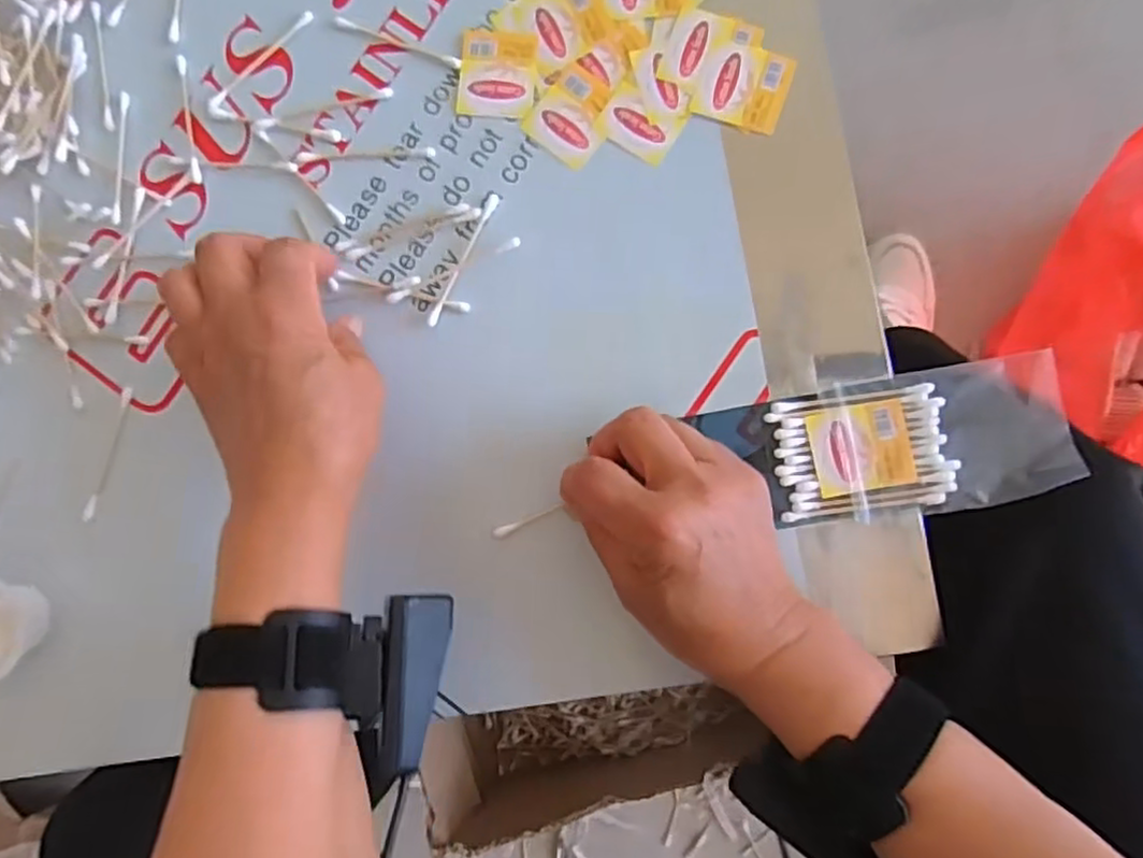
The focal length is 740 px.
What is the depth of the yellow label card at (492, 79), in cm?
37.6
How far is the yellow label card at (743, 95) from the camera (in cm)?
36.0
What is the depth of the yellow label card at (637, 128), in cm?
36.8
